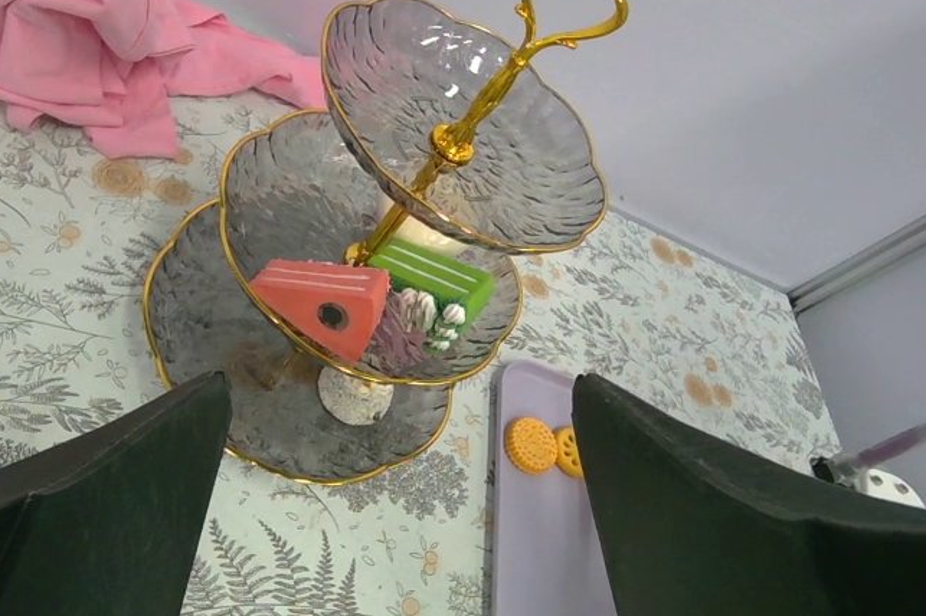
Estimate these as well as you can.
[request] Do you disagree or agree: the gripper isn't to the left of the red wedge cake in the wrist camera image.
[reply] Agree.
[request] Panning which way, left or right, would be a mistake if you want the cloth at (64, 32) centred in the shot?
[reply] Right.
